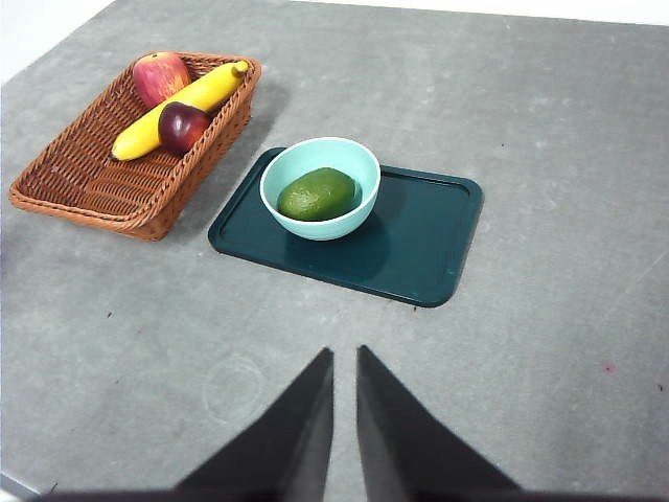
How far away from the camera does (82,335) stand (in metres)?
0.461

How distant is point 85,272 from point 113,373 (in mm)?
138

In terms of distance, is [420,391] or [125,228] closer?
[420,391]

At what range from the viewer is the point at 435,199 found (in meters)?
0.503

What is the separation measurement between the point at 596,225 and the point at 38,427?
0.540m

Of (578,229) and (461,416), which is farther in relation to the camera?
(578,229)

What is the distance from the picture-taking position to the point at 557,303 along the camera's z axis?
1.357 ft

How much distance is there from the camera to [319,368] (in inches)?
4.25

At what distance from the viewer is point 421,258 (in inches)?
18.04

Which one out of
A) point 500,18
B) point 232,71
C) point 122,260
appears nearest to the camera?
point 122,260

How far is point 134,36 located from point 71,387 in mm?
652

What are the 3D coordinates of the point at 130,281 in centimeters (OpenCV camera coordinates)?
(-22.2, 3.4, 49.4)

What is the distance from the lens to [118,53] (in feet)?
2.613

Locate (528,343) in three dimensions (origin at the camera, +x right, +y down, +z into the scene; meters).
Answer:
(0.155, 0.078, 0.396)

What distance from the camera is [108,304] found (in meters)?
0.480

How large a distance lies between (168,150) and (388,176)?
26.2 cm

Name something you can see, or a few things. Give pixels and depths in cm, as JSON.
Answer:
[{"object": "dark tray", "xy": [419, 245], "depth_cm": 46.9}, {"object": "olive-green avocado", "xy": [317, 195], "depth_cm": 45.8}]

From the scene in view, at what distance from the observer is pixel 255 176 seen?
562 millimetres
